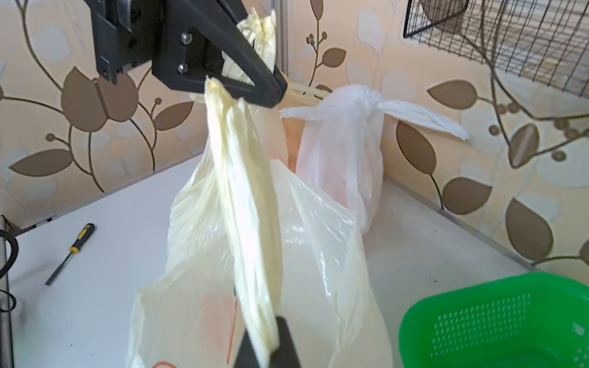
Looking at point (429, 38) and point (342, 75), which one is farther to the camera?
point (342, 75)

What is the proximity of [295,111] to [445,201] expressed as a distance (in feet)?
1.134

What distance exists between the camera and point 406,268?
58.4cm

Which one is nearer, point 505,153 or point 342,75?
point 505,153

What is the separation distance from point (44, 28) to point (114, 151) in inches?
11.08

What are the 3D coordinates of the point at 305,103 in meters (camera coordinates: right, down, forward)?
(0.019, -0.150, 0.644)

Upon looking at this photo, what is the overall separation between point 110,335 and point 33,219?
0.407m

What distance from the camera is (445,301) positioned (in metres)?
0.442

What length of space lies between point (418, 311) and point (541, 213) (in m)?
0.299

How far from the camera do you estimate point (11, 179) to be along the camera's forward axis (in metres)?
0.638

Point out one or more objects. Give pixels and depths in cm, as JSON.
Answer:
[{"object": "white bag", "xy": [337, 156], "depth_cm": 55.6}]

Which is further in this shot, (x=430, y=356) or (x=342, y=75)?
(x=342, y=75)

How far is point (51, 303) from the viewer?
52.9 cm

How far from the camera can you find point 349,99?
572 millimetres

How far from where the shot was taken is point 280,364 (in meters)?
0.080

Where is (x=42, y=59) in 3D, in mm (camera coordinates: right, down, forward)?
(-486, -224, 569)

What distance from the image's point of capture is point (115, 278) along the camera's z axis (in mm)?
562

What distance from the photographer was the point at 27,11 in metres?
0.519
